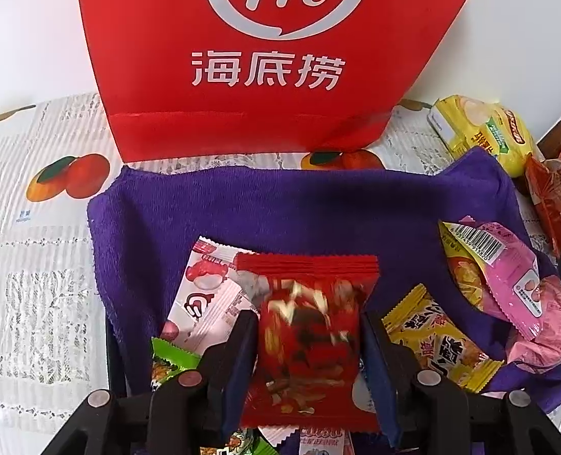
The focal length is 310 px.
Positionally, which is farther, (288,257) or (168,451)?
(288,257)

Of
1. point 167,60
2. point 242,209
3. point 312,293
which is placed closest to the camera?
point 312,293

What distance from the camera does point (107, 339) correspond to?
135 millimetres

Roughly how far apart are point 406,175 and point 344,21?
126 millimetres

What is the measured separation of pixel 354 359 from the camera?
0.10m

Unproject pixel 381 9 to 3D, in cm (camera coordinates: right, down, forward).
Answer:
(5.4, -12.6, 14.1)

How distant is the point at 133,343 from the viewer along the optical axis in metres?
0.14

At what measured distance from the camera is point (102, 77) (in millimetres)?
157

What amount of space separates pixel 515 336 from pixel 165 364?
0.709 ft

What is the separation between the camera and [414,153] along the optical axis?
29.8 cm

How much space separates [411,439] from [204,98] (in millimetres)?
207

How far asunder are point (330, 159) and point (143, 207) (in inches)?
6.41

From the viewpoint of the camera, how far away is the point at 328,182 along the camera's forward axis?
21.0 cm

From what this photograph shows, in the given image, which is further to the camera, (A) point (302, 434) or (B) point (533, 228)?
(B) point (533, 228)

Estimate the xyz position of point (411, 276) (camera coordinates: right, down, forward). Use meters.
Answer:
(0.096, 0.036, 0.214)

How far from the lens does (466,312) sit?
0.673 feet

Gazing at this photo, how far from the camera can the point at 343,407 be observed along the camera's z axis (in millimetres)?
96
